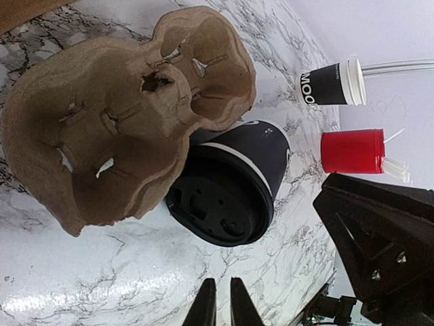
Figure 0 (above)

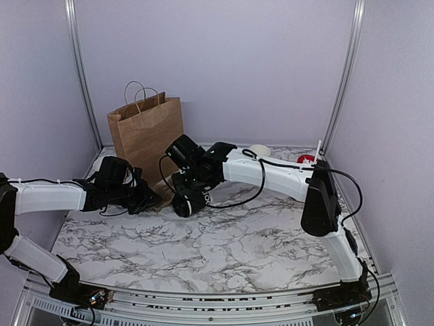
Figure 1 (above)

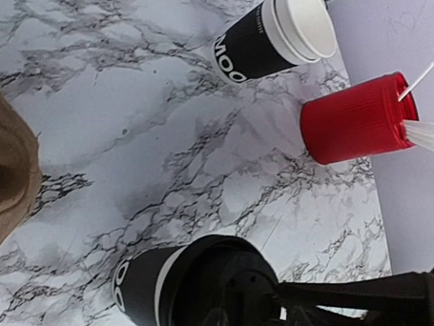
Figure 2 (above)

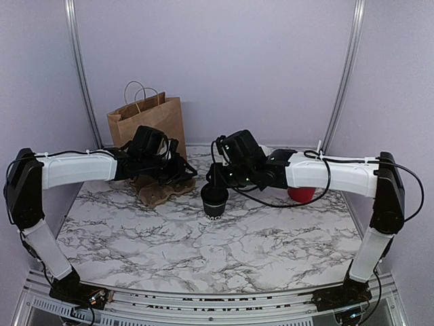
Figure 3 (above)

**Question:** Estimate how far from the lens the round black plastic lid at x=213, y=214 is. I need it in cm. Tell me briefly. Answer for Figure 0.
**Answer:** It's 16.8 centimeters away.

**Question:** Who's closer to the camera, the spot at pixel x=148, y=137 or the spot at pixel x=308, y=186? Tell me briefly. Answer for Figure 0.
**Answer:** Closer: the spot at pixel x=148, y=137

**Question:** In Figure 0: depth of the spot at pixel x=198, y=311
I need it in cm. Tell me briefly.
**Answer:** I'd estimate 6.6 centimeters.

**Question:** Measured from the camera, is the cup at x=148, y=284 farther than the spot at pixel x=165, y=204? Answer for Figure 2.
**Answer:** no

